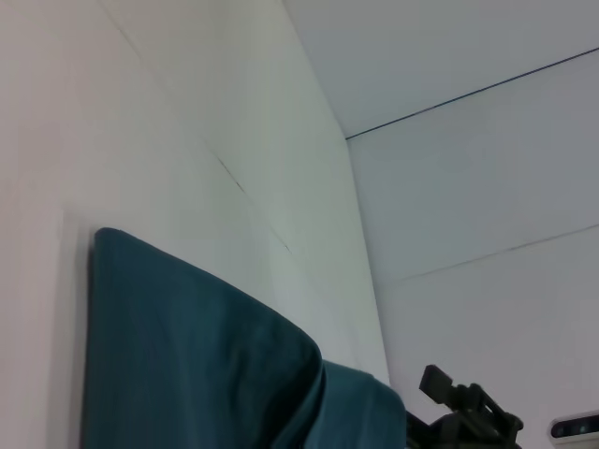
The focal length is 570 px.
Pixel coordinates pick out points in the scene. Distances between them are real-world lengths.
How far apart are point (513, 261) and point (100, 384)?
0.885m

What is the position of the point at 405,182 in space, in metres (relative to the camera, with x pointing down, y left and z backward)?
(-0.094, -0.231, -1.174)

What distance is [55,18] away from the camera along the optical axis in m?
0.321

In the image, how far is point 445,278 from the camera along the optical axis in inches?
41.27

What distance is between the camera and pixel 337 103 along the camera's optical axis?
119.4cm

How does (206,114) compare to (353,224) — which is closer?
(206,114)

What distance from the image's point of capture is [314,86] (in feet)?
3.545

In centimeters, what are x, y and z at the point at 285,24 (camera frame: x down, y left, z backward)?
(-34.9, 1.3, -98.0)

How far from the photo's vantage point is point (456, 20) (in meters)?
1.057

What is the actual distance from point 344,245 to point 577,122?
1.674 ft

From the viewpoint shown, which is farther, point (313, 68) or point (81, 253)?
point (313, 68)

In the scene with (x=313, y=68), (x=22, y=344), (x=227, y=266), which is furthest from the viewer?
(x=313, y=68)

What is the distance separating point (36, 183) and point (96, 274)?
51 mm

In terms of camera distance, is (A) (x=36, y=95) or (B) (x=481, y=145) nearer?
(A) (x=36, y=95)

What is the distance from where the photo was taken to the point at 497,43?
1.102 m

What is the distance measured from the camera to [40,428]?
23.0 centimetres

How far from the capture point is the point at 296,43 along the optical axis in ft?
3.344

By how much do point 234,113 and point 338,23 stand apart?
550mm

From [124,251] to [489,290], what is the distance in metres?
0.832

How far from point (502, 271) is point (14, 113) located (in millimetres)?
903

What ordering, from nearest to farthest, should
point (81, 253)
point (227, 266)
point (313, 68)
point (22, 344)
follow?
point (22, 344) < point (81, 253) < point (227, 266) < point (313, 68)

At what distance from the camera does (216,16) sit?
619 mm

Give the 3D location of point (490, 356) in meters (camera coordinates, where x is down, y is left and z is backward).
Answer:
(0.213, -0.327, -0.953)
